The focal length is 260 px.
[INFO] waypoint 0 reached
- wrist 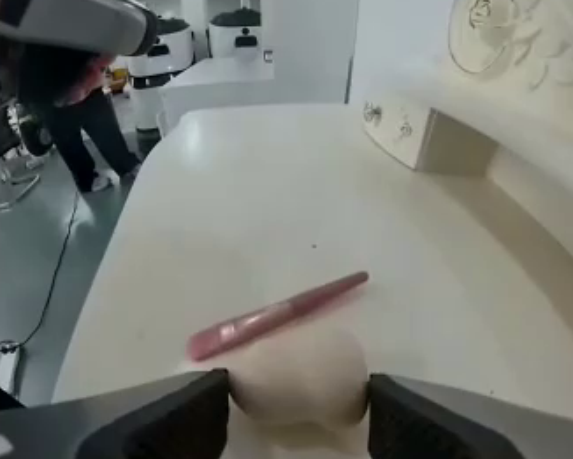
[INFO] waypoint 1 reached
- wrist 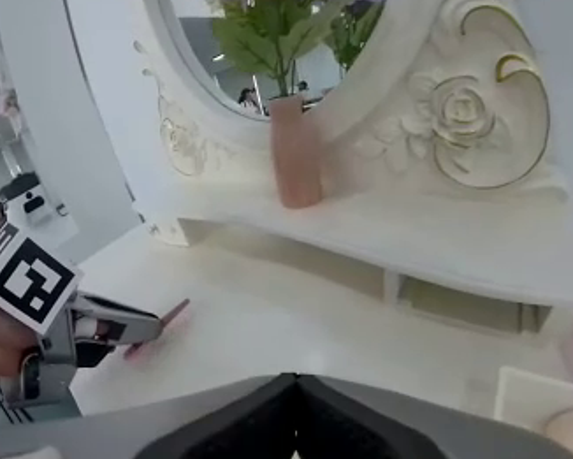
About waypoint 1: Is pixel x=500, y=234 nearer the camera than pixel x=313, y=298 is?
yes
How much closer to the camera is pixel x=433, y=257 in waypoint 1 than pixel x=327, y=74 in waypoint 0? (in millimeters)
574 millimeters
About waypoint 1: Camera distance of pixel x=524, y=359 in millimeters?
172 millimeters
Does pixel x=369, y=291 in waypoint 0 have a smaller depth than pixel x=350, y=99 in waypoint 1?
yes
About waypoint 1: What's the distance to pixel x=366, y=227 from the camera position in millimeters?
262 millimeters
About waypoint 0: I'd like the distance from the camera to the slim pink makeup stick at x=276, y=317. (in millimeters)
139 millimeters
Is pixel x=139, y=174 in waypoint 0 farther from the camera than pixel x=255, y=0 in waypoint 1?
yes
